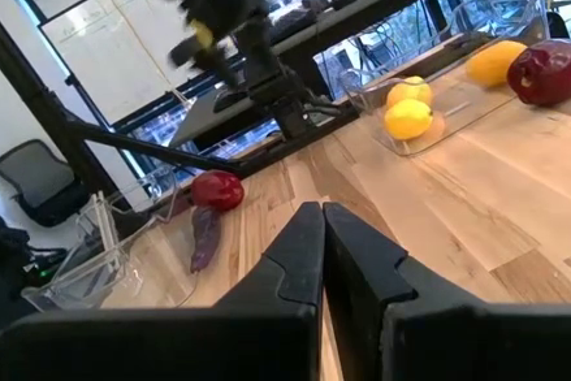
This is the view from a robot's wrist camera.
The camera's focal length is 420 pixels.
Please say whether the purple eggplant appears left or right of the yellow lemon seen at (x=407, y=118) in the photo.

left

depth check: moving the red pepper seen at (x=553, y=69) to the purple eggplant, does it go closer to the camera or farther from it?

farther

Picture-wise, does getting the purple eggplant to the red pepper require moving it down or up?

up

To get to the yellow lemon, does the purple eggplant need to travel up or down in the frame?

up

In the wrist camera image, does the purple eggplant need to be moved right or left to be at the red pepper?

right

